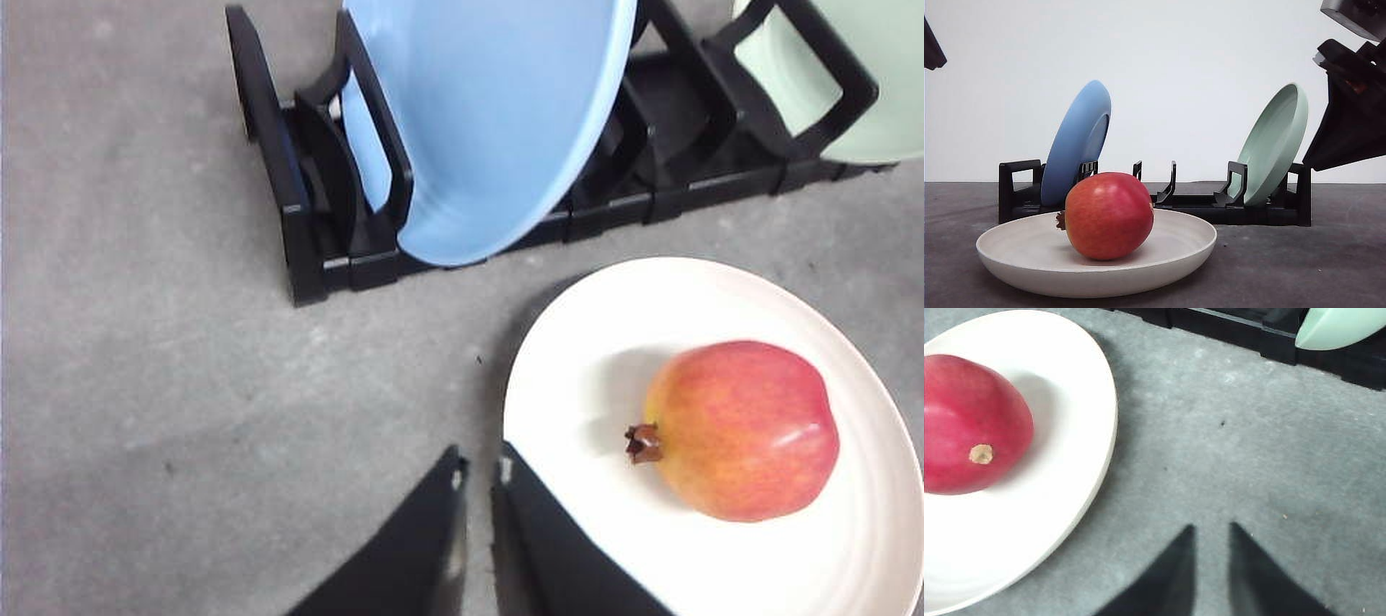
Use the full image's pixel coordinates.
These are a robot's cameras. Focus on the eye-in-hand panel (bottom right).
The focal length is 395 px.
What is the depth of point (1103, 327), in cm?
29.1
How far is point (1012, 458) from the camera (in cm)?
22.4
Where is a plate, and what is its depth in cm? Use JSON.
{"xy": [1080, 408], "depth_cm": 26.2}
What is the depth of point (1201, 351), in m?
0.260
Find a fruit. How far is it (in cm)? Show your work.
Position in the image: (970, 425)
Endpoints: (978, 364), (978, 490)
Apparent size = 490 − 364 = 126 px
True size ≈ 6.9 cm
Distance from the camera = focal length × true size / apparent size = 395 × 6.9 / 126 = 21.6 cm
